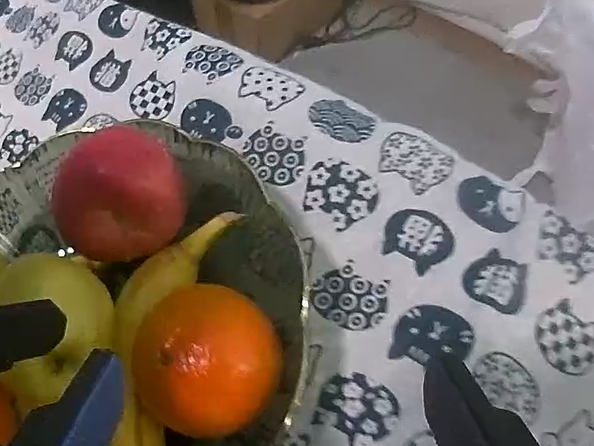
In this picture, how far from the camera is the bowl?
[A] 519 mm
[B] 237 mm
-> [B]
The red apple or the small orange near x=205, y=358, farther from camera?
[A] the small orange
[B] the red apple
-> [B]
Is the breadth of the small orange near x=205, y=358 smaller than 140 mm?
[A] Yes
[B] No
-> [A]
